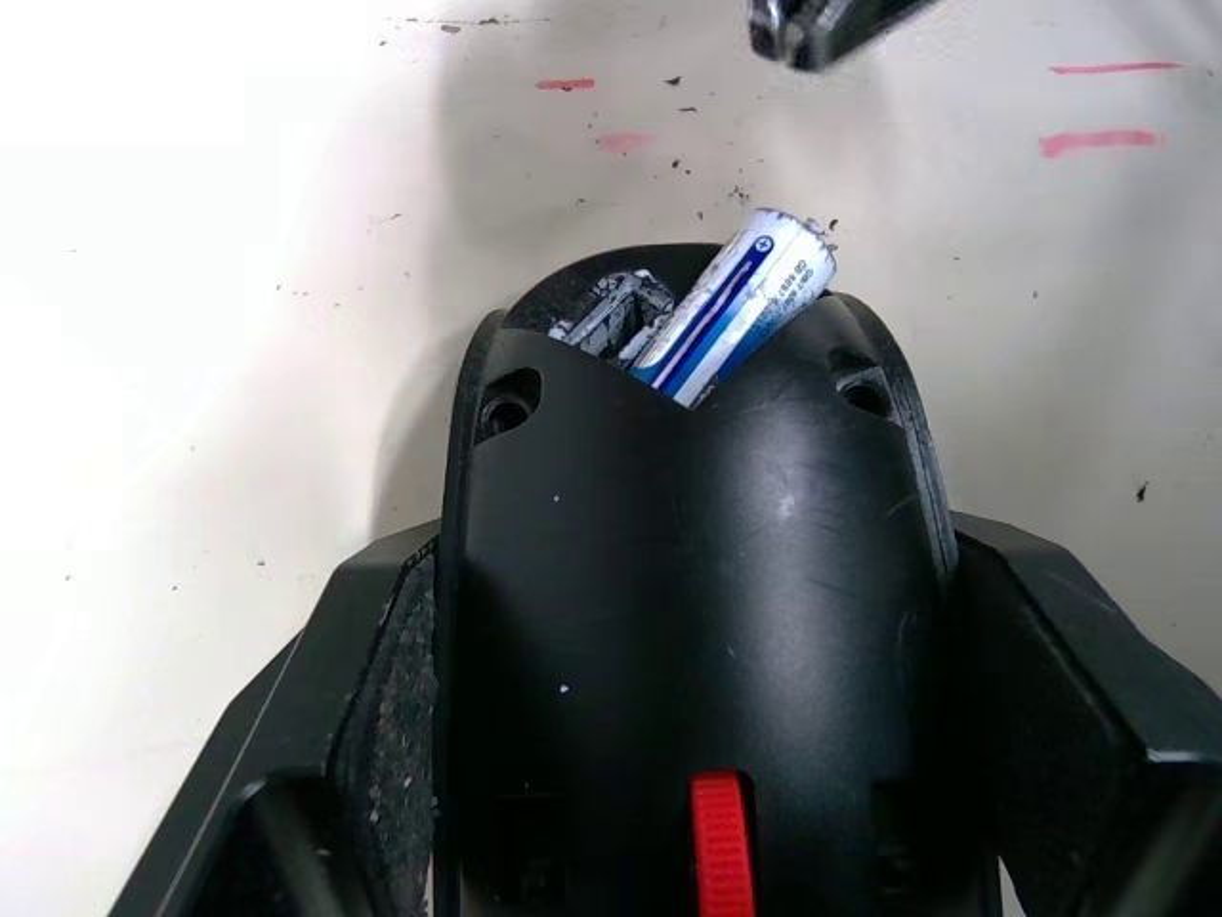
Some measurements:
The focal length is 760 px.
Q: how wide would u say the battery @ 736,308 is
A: Around 1.1 centimeters across.
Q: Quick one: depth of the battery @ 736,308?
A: About 8.9 centimeters from the camera.
